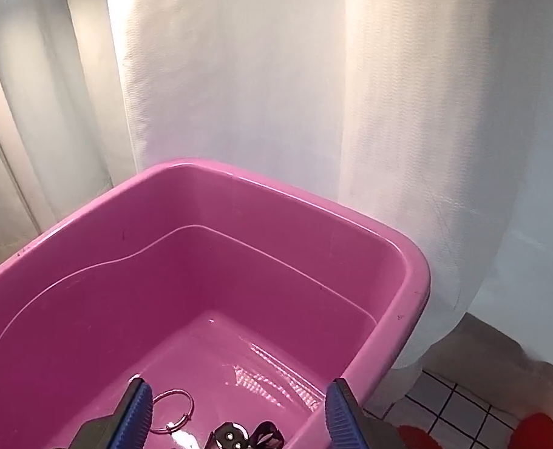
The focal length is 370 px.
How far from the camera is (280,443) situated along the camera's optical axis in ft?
0.928

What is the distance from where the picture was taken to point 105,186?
1.794ft

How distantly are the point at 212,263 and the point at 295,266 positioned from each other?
0.103 m

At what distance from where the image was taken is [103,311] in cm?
30.5

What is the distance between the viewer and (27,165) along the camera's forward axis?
1.320 ft

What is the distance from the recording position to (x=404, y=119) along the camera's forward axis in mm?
190

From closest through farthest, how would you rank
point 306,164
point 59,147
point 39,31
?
1. point 306,164
2. point 39,31
3. point 59,147

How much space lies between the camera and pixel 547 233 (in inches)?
8.91

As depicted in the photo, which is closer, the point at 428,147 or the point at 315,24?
the point at 428,147

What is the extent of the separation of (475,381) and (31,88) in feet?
2.017

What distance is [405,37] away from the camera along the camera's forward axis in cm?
16.3

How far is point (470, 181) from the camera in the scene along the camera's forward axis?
178 mm

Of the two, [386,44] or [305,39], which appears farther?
[305,39]

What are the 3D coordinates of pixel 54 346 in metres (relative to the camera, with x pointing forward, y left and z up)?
(0.269, 0.192, -0.098)

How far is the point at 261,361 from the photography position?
0.358 meters

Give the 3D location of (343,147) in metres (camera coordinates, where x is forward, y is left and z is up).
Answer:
(0.263, -0.048, 0.056)

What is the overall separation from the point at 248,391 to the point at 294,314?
93 mm

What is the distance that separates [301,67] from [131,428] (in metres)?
0.280

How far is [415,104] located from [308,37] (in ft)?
0.434

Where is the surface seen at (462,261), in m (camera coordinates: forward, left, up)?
(0.209, -0.115, -0.018)

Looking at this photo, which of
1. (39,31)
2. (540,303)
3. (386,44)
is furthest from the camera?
(39,31)

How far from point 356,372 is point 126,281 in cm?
24.1
